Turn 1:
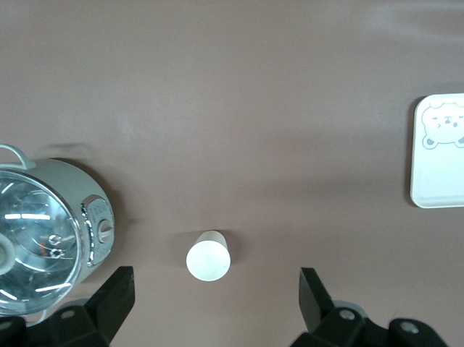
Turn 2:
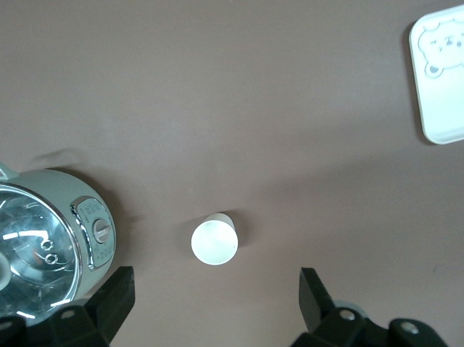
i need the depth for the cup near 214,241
I'd say 45.7 cm.

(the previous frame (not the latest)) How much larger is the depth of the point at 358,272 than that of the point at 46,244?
Roughly 8.4 cm.

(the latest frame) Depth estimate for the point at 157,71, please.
Depth: 50.3 cm.

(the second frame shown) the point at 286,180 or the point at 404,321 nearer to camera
The point at 404,321 sits closer.

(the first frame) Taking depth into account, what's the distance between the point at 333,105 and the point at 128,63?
It's about 39.7 cm.

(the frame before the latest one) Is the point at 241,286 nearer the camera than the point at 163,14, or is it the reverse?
Going with the point at 163,14.

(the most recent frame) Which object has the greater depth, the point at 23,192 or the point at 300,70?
The point at 300,70 lies farther out.

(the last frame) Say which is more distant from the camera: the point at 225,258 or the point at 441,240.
The point at 441,240 is farther.

